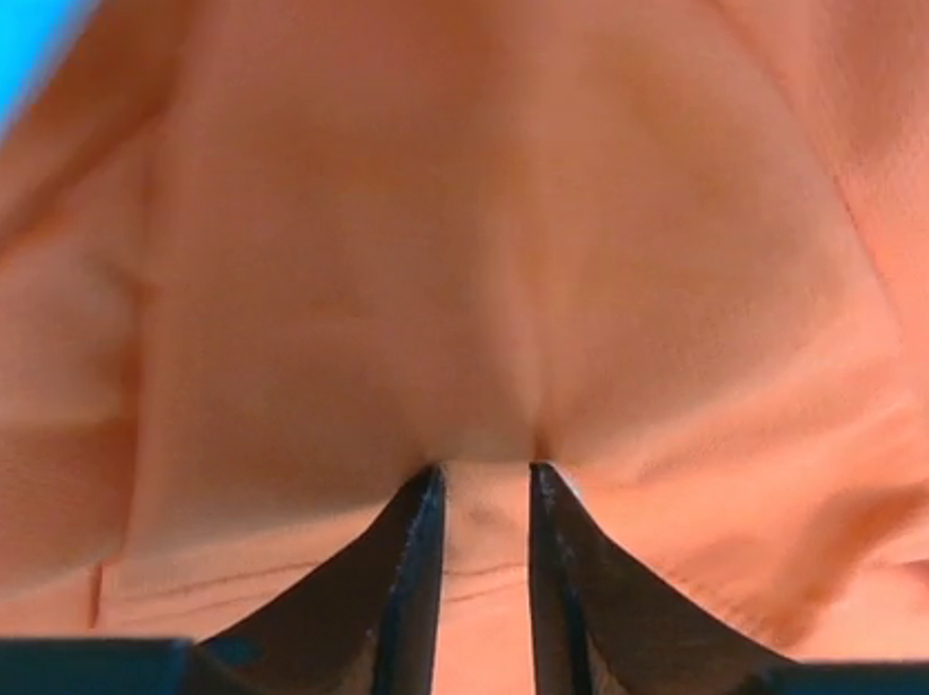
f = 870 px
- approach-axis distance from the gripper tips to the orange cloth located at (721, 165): 19 millimeters
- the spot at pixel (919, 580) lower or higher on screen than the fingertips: lower
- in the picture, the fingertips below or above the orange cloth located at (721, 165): below
